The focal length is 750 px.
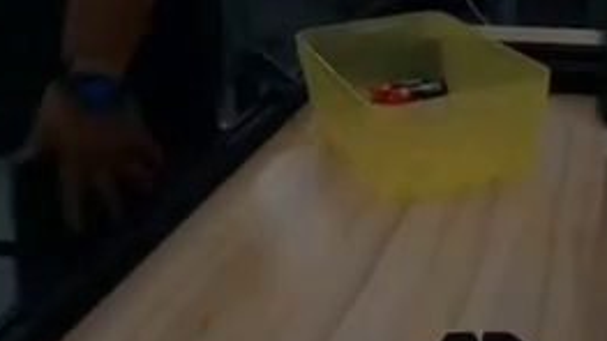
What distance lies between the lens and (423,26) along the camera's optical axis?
61.6 centimetres

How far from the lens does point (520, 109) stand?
1.525 feet

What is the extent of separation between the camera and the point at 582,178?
1.546 ft

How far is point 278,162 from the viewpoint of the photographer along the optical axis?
1.779 ft

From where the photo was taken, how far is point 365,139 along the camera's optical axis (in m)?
0.478

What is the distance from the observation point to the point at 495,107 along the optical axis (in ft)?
1.512

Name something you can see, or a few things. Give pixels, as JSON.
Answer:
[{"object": "yellow tray", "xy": [423, 97]}]

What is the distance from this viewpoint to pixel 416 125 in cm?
45.8

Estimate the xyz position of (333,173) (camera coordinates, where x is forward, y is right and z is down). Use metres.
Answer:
(0.517, 0.022, 0.003)

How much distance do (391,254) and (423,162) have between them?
0.077 metres

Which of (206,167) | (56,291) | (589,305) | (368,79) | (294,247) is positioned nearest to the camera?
(589,305)

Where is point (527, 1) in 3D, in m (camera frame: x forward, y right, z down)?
(3.094, 0.940, -0.712)

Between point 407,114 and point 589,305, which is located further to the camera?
point 407,114

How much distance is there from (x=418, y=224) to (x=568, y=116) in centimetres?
20.0

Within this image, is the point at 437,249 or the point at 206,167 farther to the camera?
the point at 206,167

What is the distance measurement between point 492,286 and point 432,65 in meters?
0.283

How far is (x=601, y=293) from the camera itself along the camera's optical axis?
0.359 metres

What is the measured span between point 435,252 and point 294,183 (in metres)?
0.131
